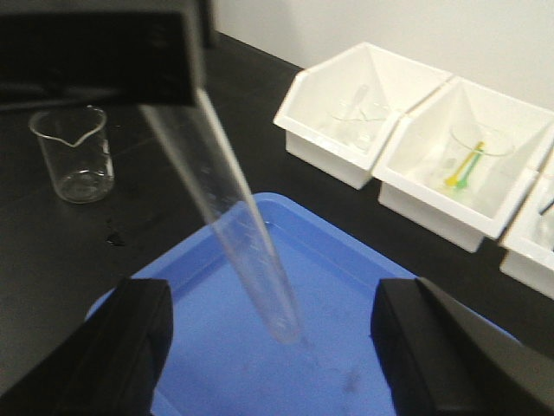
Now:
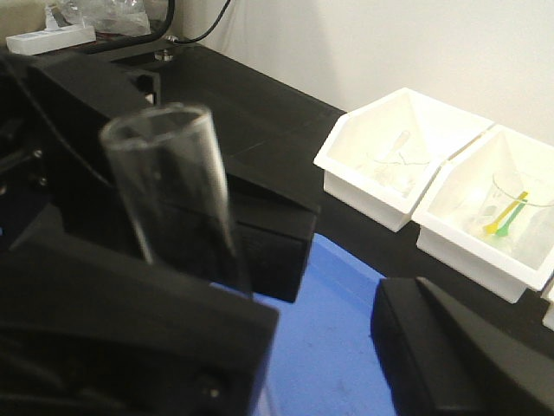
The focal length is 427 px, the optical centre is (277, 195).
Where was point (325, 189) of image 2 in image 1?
[287, 149]
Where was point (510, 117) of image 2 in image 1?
[468, 68]
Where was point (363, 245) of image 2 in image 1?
[326, 204]
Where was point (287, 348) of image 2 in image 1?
[252, 311]
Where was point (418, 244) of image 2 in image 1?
[380, 200]
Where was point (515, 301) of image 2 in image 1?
[474, 250]
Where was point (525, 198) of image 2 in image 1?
[482, 149]
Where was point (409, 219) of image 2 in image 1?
[371, 176]
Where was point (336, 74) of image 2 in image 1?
[294, 30]
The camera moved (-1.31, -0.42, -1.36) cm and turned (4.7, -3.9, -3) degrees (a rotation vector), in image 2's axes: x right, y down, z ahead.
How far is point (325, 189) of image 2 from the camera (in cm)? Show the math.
Same point in image 1: (287, 149)
Lens distortion: small
Without the rotation = (287, 149) rotated by (-4.7, 3.9, 3) degrees = (318, 185)
Disparity in x = 318 - 325 = -7 px, too small to triangulate
Depth by eye ≈ 65.4 cm
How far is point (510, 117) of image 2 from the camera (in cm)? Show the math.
Same point in image 1: (468, 68)
Lens distortion: small
Without the rotation = (468, 68) rotated by (-4.7, 3.9, 3) degrees = (505, 113)
Disparity in x = 505 - 510 = -5 px, too small to triangulate
Depth by eye ≈ 69.0 cm
